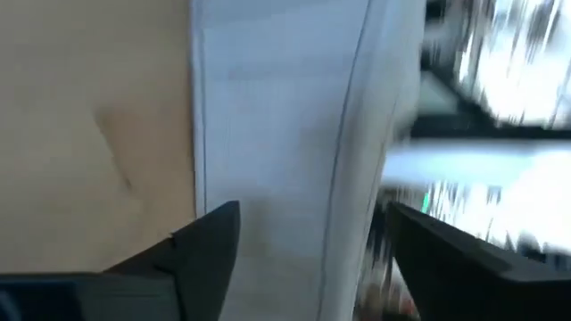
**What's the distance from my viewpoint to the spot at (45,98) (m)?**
0.084 m.

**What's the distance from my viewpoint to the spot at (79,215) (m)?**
0.096 m.

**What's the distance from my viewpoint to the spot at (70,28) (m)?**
0.089 m.

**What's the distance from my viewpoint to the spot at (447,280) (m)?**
0.071 m.

